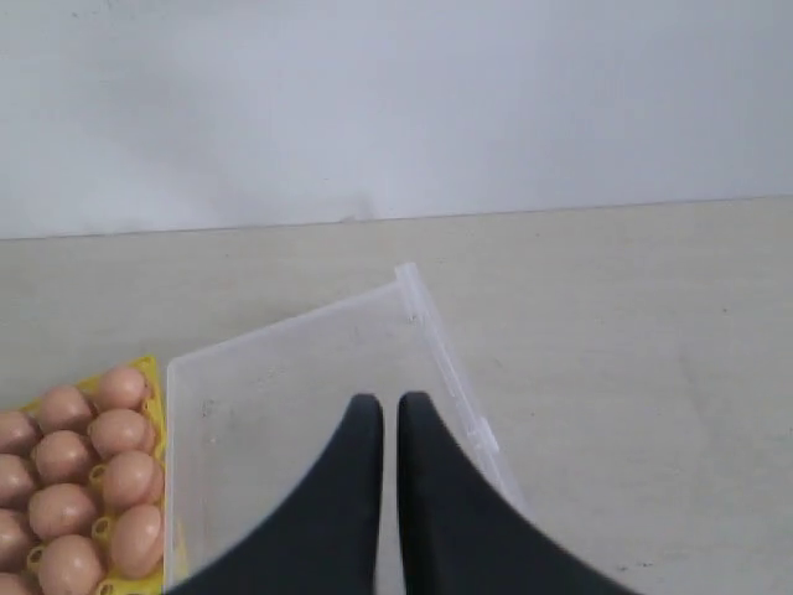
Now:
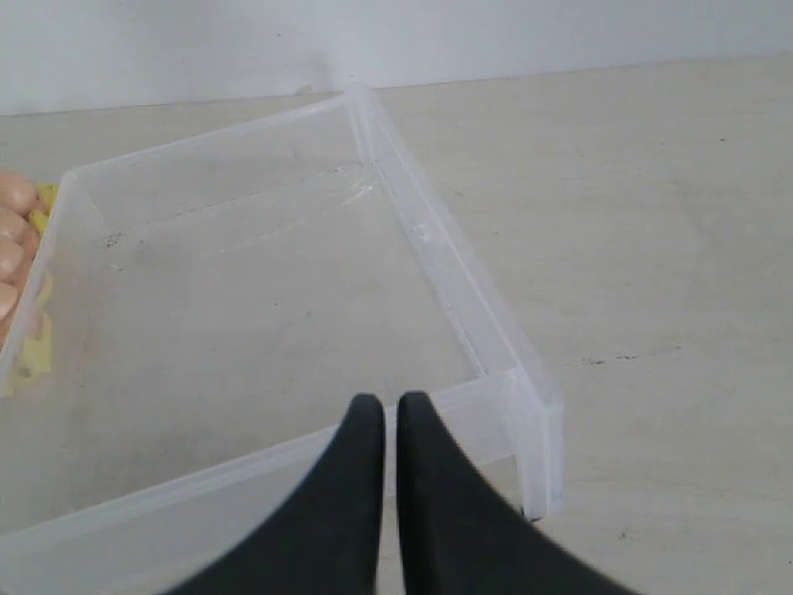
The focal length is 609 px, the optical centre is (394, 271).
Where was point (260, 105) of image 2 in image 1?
[310, 237]
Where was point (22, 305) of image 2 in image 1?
[164, 523]
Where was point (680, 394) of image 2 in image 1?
out of view
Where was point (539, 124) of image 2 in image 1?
[563, 278]
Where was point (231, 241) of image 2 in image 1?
[307, 413]
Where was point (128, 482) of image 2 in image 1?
out of view
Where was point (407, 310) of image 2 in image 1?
hidden
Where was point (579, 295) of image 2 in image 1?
[605, 494]
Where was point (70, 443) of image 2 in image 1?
out of view
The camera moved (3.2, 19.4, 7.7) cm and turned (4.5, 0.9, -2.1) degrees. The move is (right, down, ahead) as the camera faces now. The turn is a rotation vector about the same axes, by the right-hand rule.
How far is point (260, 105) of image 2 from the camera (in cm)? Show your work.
In image 1: (310, 237)
Lens distortion: small
Corrected for the turn = (310, 237) rotated by (-4.5, -0.9, 2.1) degrees = (301, 282)
Shift in y = 282 - 105 = 177 px
Pixels from centre = 282 - 271 = 11 px
Depth = (focal length * move down - pixels from centre * move ahead) / shift = (609 * 19.4 - 11 * 7.7) / 177 = (11814.6 - 84.7) / 177 = 11729.9 / 177 = 66.3 cm
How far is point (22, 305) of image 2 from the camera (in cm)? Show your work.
In image 1: (164, 523)
Lens distortion: small
Corrected for the turn = (164, 523) rotated by (-4.5, -0.9, 2.1) degrees = (134, 574)
Shift in y = 574 - 305 = 269 px
Pixels from centre = 574 - 271 = 303 px
Depth = (focal length * move down - pixels from centre * move ahead) / shift = (609 * 19.4 - 303 * 7.7) / 269 = (11814.6 - 2333.1) / 269 = 9481.5 / 269 = 35.2 cm
